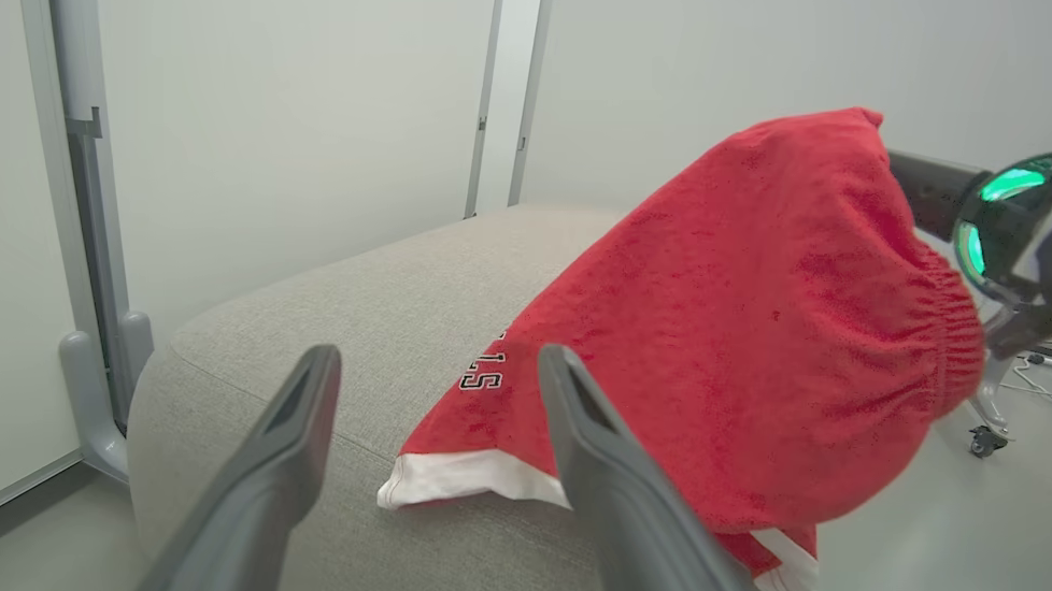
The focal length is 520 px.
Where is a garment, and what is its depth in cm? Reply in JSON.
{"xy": [765, 319], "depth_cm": 18.7}
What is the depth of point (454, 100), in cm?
128.5
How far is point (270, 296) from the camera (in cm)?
52.2
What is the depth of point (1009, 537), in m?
0.845
